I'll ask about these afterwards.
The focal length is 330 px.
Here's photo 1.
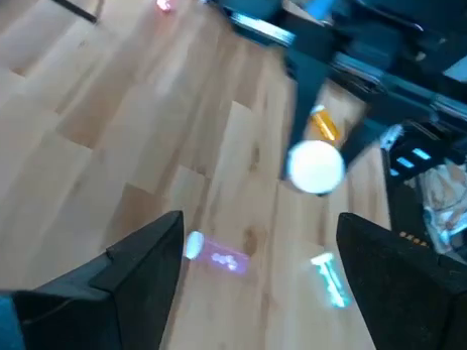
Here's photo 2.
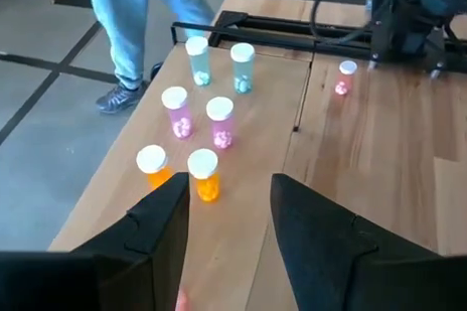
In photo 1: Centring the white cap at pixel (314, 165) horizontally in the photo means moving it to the left.
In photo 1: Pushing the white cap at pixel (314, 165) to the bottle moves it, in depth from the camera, farther
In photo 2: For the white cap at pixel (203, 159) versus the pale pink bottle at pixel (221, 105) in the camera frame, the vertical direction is down.
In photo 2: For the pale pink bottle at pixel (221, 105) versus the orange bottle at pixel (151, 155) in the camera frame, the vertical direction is up.
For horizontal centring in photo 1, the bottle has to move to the left.
